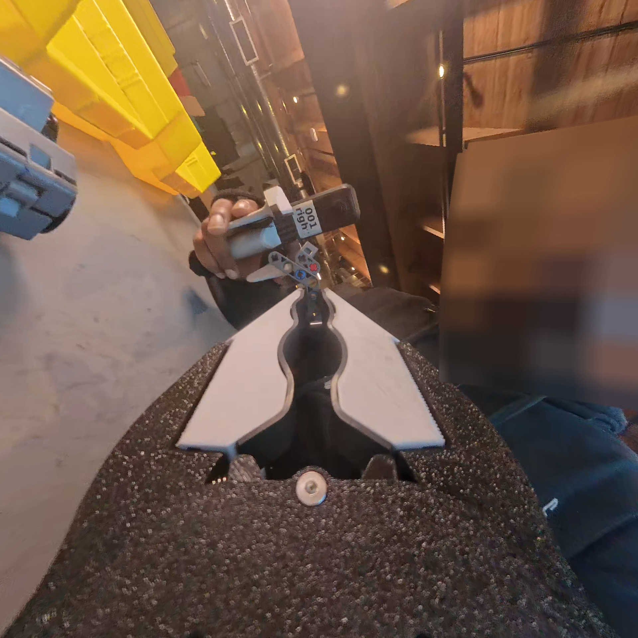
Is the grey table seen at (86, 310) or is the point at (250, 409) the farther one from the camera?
the grey table seen at (86, 310)
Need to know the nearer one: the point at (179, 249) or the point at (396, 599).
the point at (396, 599)
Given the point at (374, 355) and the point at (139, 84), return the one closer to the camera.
the point at (374, 355)
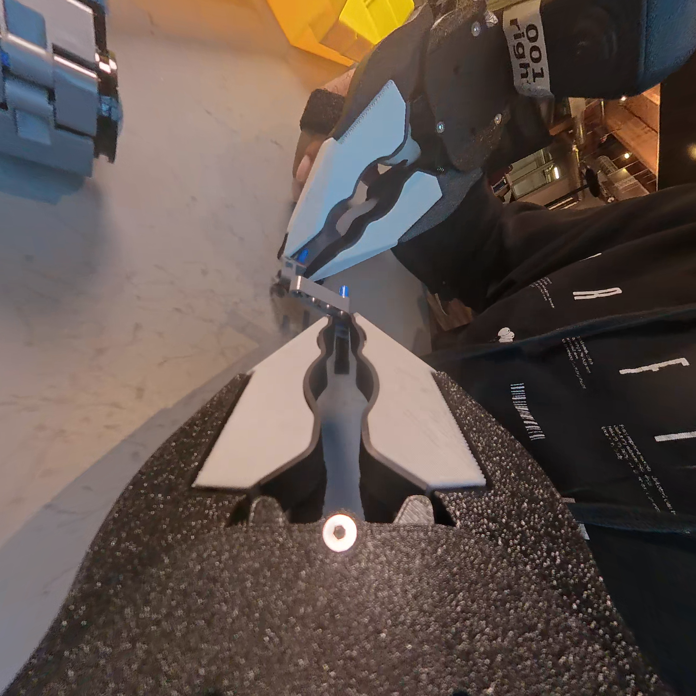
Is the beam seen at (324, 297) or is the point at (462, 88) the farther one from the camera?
the point at (462, 88)
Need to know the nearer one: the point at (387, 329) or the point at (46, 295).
the point at (46, 295)
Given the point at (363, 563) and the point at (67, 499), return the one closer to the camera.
the point at (363, 563)
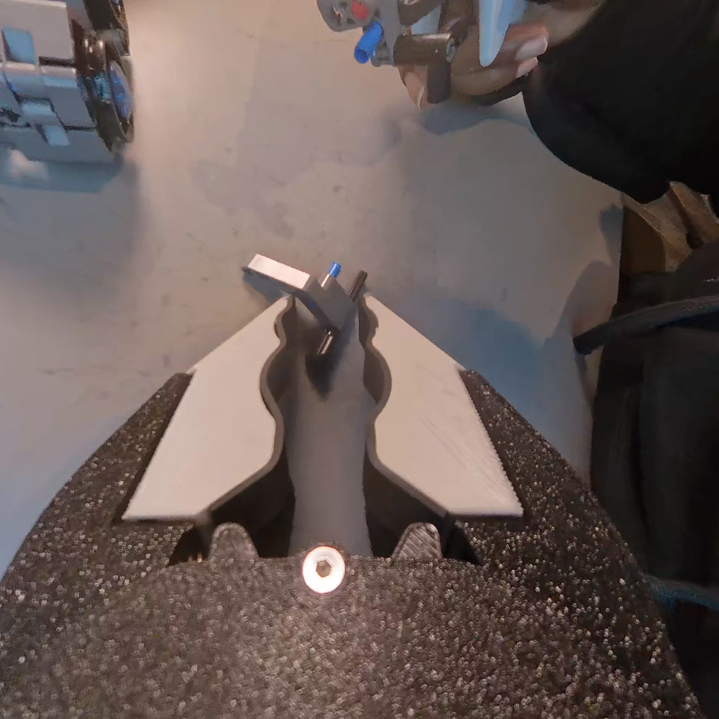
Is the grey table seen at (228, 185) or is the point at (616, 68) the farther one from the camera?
the point at (616, 68)
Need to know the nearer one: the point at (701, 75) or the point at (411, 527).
the point at (411, 527)
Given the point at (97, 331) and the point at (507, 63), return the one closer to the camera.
the point at (97, 331)
